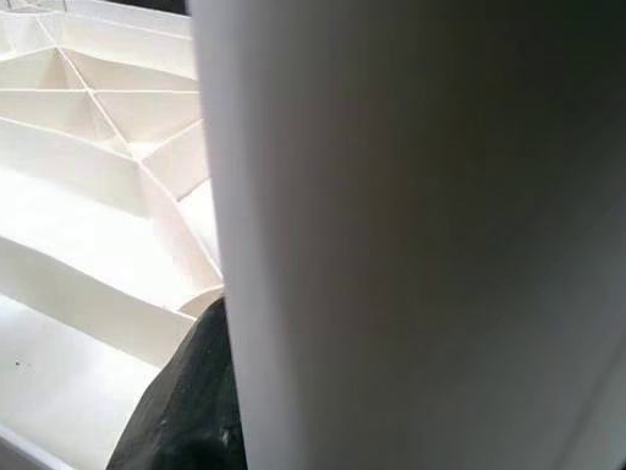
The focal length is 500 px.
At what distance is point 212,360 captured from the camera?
0.210 feet

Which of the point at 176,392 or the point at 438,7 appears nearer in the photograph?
the point at 438,7

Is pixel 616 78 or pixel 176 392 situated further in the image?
pixel 176 392

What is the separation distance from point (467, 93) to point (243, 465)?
49 millimetres

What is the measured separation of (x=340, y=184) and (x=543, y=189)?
19 millimetres

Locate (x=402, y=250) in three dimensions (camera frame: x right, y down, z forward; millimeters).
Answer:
(9, 1, 49)

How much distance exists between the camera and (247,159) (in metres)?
0.053

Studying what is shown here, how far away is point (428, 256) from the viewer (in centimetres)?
4.9

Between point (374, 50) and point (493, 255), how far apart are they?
2.2 cm

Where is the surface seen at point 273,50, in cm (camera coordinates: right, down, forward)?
(-0.4, -1.7, 4.6)

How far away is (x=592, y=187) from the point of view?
0.045 m

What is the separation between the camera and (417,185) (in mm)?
46

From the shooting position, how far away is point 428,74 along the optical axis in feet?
0.137

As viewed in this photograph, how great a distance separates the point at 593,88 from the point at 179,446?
0.181 ft

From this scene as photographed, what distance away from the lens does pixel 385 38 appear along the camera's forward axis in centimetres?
4.2

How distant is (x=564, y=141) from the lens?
0.141 ft

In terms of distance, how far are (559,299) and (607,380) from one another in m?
0.013

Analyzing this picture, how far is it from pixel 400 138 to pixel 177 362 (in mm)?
42

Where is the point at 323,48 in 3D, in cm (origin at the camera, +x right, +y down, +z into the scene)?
(0.1, -1.7, 4.4)

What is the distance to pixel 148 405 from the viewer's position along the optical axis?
0.207ft
